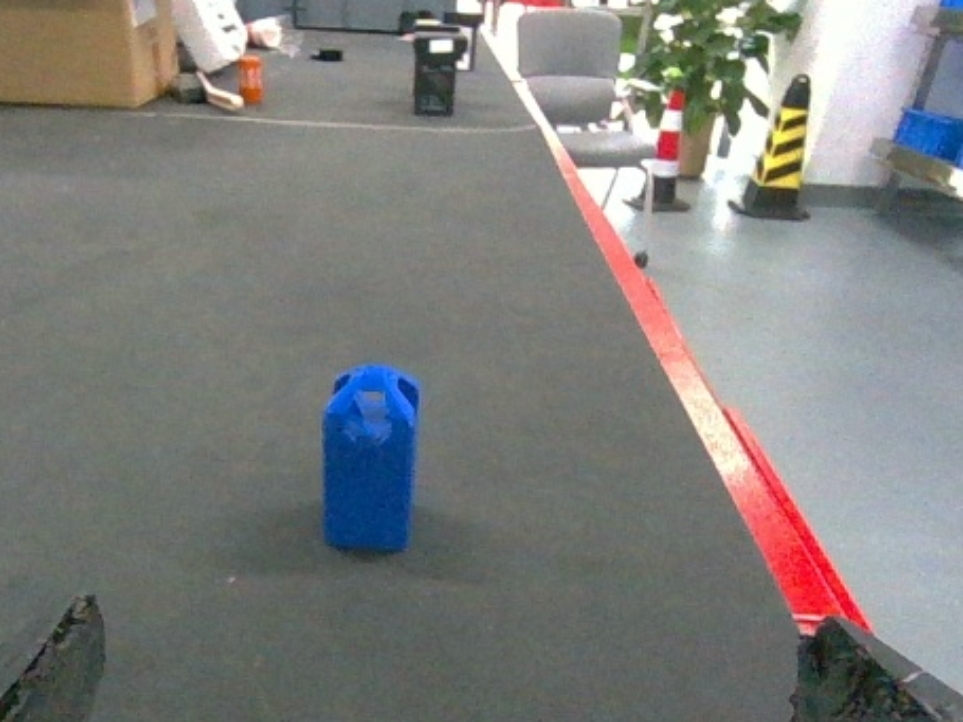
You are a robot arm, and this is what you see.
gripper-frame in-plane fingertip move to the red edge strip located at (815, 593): right by 0.21 m, down by 0.22 m
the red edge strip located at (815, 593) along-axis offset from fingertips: 0.27 m
